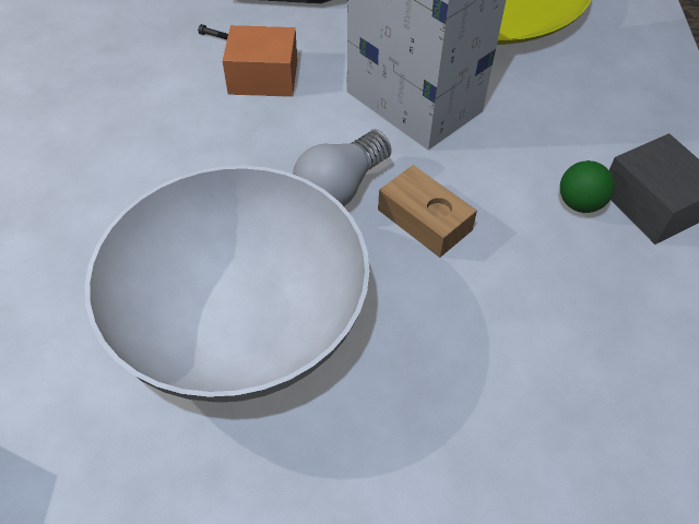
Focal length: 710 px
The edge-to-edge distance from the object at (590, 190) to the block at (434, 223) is 7cm.
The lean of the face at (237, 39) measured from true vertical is 90°.
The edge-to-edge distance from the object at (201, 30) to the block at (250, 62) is 2cm.
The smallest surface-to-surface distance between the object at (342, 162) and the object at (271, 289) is 2cm.
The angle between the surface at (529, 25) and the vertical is 90°.
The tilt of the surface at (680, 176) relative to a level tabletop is 0°.
